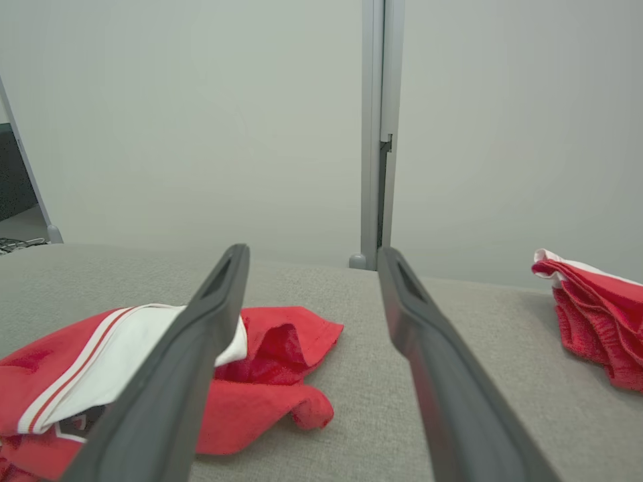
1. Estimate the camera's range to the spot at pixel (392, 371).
Depth: 0.259 meters.
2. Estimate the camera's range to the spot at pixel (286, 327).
Depth: 0.220 meters.
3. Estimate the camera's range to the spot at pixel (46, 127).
Depth: 0.821 meters.
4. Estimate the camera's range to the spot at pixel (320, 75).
Depth: 0.589 meters.
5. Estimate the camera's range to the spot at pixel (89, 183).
Depth: 0.858 meters.
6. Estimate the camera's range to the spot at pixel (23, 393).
Depth: 0.194 meters.
